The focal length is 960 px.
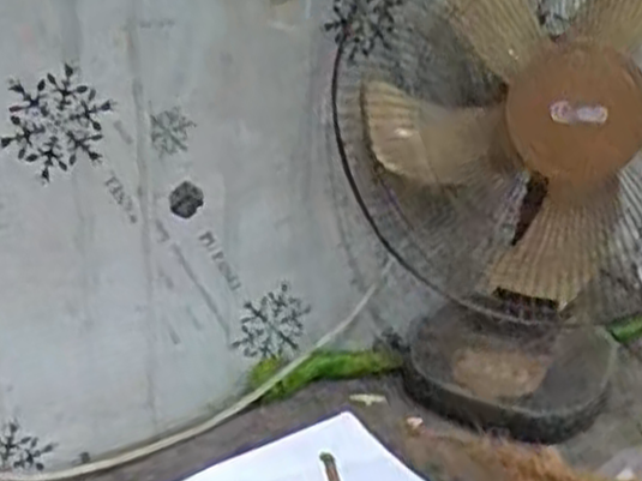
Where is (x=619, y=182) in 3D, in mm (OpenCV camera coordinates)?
(258, -50, 820)

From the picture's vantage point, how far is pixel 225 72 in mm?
783

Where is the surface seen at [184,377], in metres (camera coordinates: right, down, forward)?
(-0.126, 0.126, 0.887)

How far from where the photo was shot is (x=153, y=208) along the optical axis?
79.5 cm

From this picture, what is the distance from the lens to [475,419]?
91.7cm

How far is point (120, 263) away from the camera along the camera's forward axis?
0.798 m

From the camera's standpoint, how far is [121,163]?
0.750 m

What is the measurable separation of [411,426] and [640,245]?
10.80 inches

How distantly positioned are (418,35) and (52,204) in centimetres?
35.5

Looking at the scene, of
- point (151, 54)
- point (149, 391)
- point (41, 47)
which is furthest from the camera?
point (149, 391)

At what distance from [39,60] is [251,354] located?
15.00 inches

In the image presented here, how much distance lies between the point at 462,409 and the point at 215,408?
236 millimetres

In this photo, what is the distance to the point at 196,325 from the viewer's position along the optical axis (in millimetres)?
876

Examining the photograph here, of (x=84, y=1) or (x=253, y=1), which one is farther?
(x=253, y=1)

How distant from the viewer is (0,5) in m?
0.610

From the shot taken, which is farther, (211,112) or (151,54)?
(211,112)

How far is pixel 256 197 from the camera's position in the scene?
86.8cm

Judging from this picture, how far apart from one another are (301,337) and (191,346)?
0.381 feet

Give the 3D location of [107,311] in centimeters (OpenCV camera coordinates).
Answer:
(-18.1, 6.0, 81.4)

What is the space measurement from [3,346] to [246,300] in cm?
22.8

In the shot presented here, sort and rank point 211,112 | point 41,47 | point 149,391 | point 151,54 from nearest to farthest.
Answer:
point 41,47 < point 151,54 < point 211,112 < point 149,391

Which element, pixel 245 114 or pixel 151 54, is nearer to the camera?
pixel 151 54

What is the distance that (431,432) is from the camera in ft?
3.019
